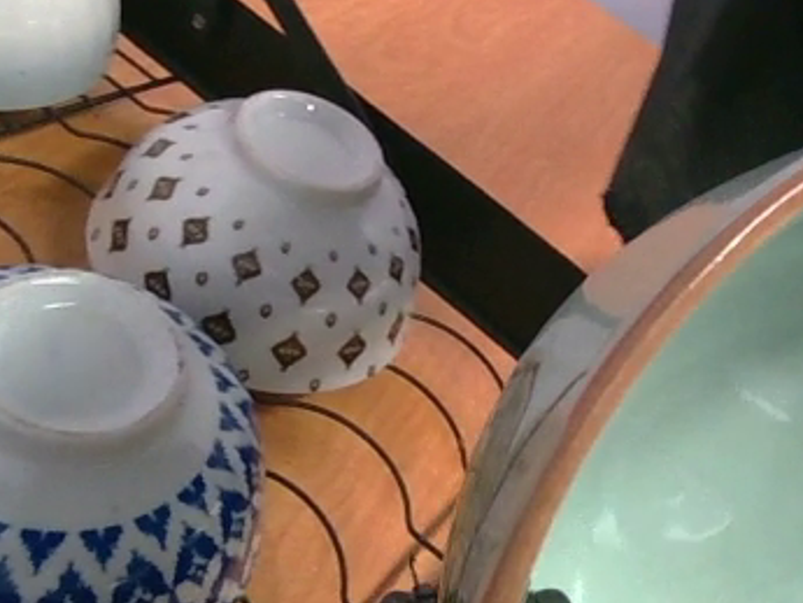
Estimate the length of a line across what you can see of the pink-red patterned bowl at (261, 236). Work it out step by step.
Real size ≈ 10.5 cm
Edge pixels: (149, 134), (404, 333)
Size in pixels = √((404 - 149)² + (333 - 134)²) = 323 px
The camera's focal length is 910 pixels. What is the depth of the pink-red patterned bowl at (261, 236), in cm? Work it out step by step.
Distance = focal length × real size / size in pixels = 910 × 10.5 / 323 = 29.6 cm
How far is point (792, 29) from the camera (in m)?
0.176
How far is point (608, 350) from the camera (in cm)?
7.6
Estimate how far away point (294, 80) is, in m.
0.355
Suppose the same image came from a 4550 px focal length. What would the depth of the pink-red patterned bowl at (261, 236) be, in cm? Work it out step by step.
Distance = focal length × real size / size in pixels = 4550 × 10.5 / 323 = 147.9 cm
